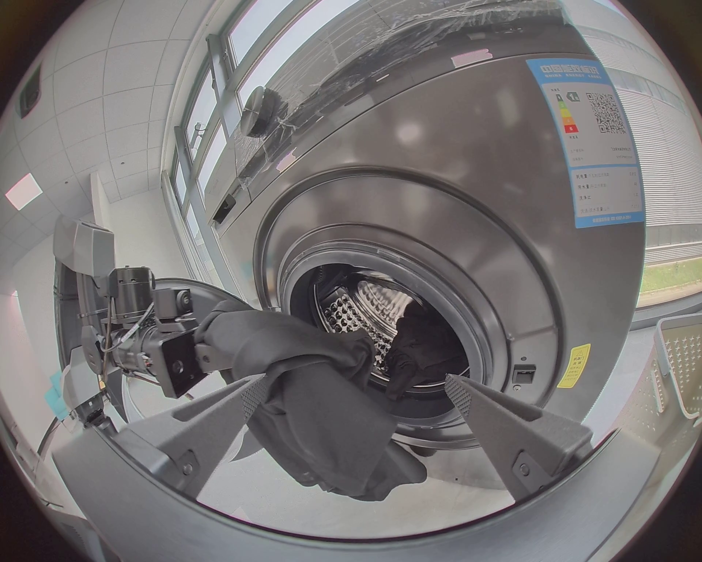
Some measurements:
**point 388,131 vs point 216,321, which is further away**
Point 216,321

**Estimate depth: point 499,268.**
11.6 cm

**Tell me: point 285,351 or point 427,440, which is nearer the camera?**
Point 285,351

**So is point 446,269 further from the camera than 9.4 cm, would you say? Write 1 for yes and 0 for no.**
1

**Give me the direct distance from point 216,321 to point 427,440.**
37.8 cm

